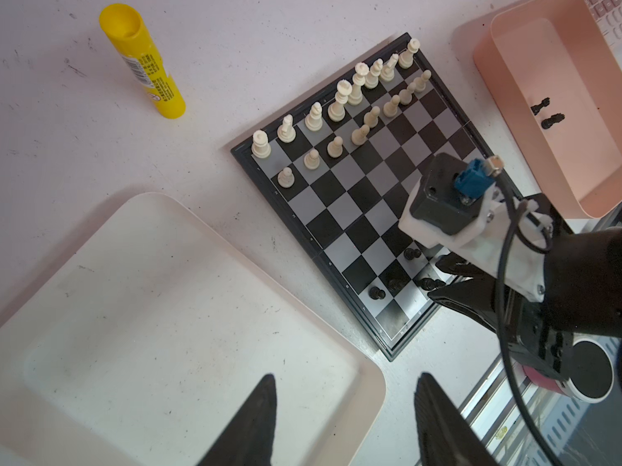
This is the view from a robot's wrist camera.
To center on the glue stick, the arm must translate left.
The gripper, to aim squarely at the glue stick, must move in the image up.
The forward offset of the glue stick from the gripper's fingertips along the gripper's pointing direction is 18 centimetres.
